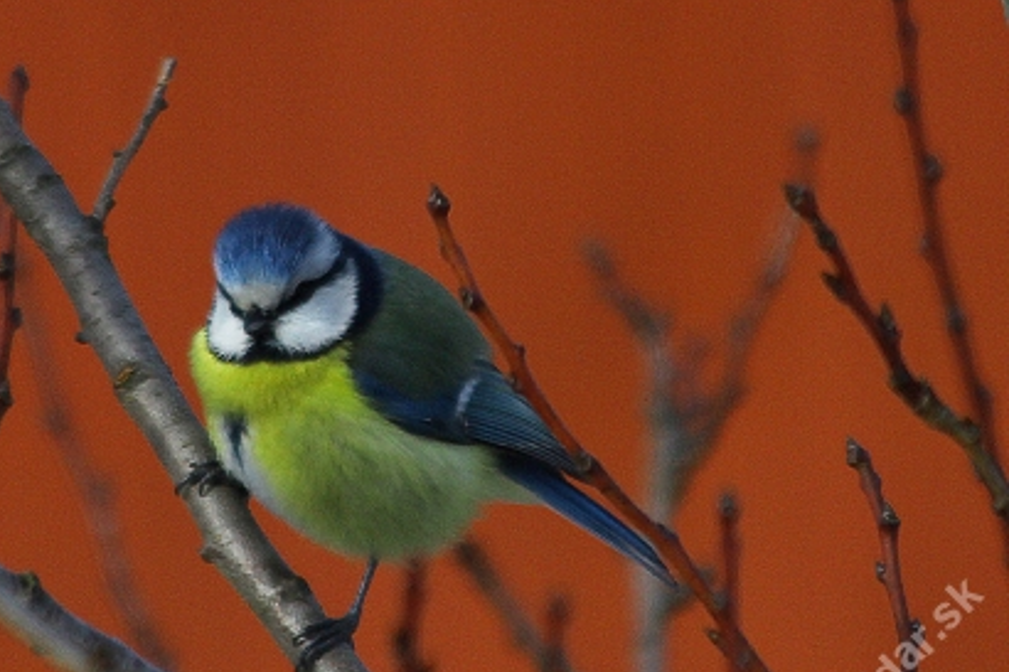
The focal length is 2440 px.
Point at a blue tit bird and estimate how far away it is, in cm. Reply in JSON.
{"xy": [367, 402], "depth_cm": 44.9}
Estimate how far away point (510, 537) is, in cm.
57.3
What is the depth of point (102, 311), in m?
0.391
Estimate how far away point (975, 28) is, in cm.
56.8
